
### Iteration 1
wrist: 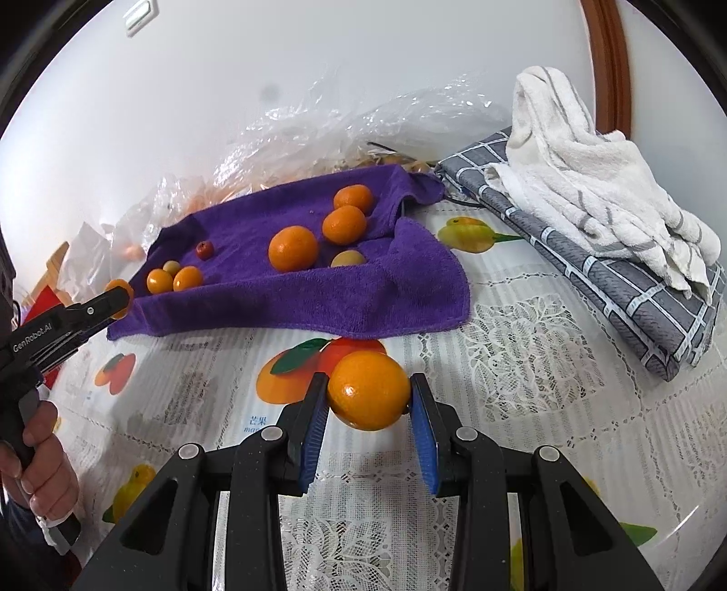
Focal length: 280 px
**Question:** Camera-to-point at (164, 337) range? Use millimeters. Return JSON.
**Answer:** {"answer_mm": 218}


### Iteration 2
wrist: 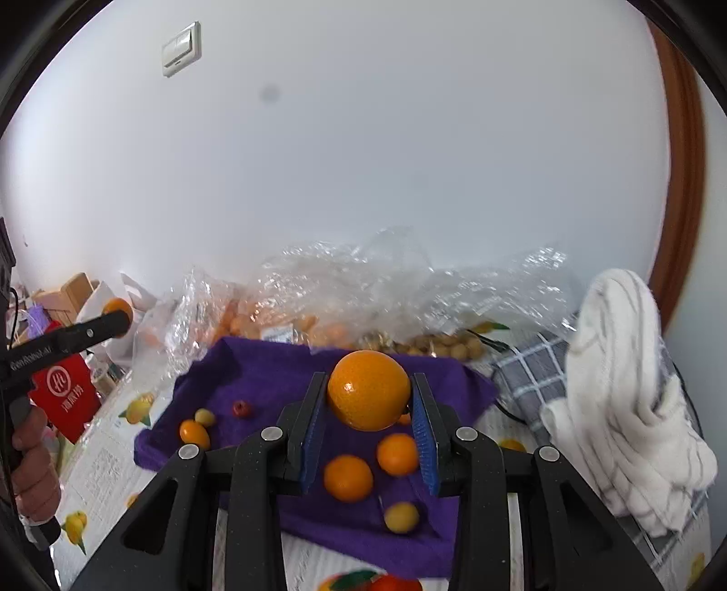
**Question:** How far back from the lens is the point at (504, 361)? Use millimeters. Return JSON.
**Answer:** {"answer_mm": 286}


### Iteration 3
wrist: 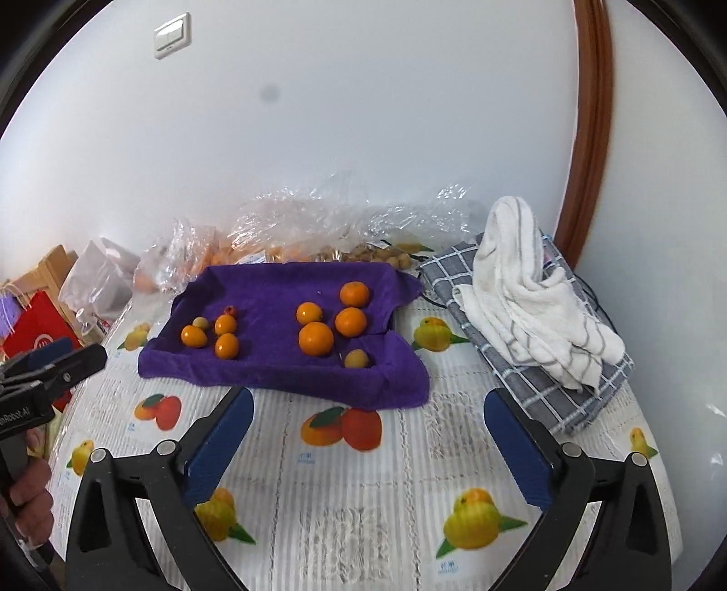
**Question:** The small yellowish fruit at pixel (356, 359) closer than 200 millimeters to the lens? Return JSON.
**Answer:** {"answer": false}


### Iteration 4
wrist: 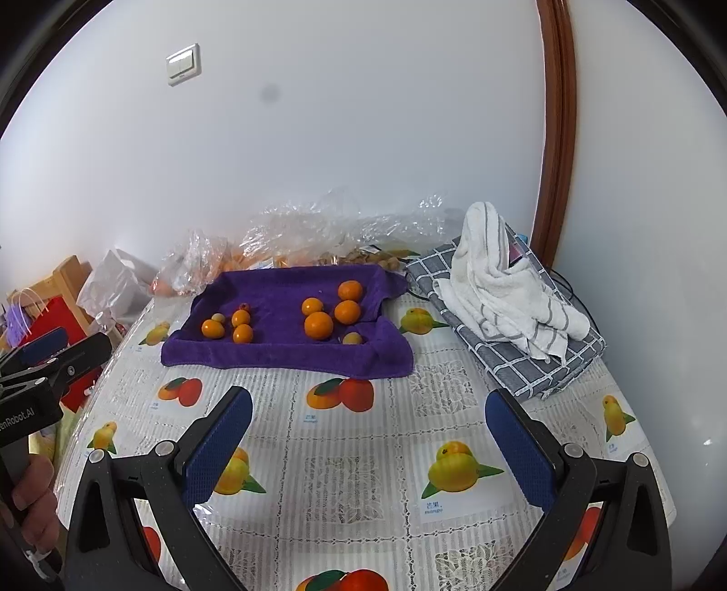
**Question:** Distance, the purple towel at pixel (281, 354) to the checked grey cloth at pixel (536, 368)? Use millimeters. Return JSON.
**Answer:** {"answer_mm": 335}

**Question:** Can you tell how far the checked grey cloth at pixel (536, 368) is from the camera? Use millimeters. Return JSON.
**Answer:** {"answer_mm": 310}

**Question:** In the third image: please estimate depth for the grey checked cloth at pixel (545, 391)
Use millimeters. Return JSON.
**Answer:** {"answer_mm": 254}


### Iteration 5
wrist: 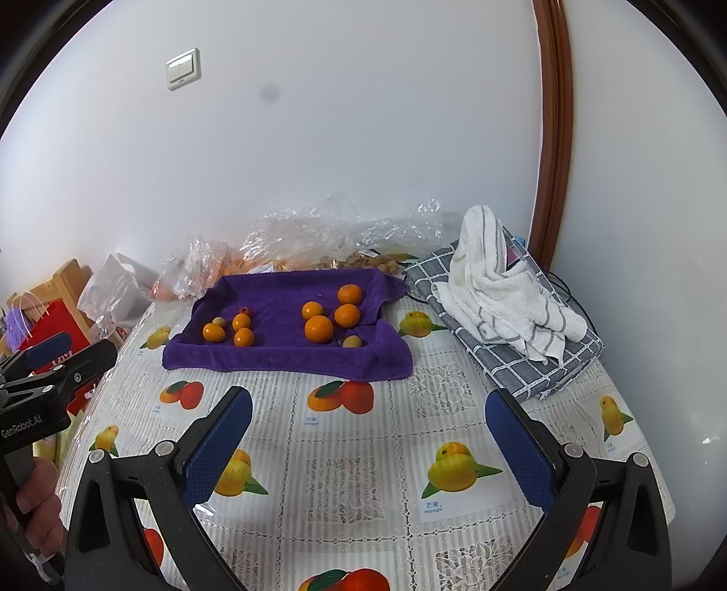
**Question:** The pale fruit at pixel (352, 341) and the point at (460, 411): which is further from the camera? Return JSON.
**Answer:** {"answer": "pale fruit at pixel (352, 341)"}

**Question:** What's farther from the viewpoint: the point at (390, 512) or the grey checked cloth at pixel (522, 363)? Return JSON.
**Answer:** {"answer": "grey checked cloth at pixel (522, 363)"}

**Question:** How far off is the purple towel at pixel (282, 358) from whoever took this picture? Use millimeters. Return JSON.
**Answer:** {"answer_mm": 363}

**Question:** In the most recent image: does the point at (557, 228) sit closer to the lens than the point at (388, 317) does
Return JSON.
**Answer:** {"answer": false}

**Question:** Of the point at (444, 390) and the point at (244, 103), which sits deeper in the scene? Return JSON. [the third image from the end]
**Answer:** {"answer": "point at (244, 103)"}

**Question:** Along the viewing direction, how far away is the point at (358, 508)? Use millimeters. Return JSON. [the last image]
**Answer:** {"answer_mm": 223}

